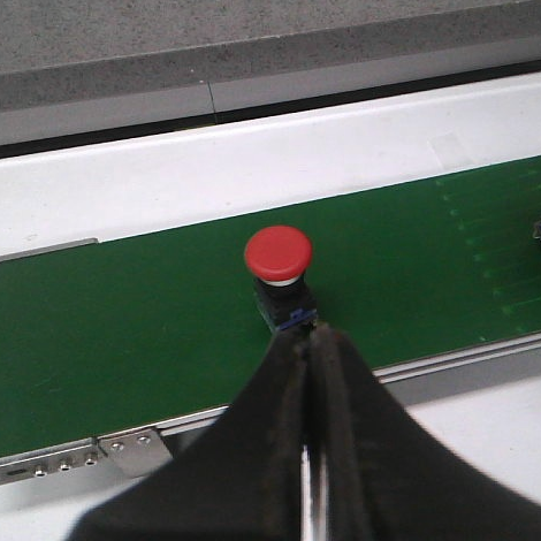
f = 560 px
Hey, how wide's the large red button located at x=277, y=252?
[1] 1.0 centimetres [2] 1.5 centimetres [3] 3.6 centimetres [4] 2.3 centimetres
3
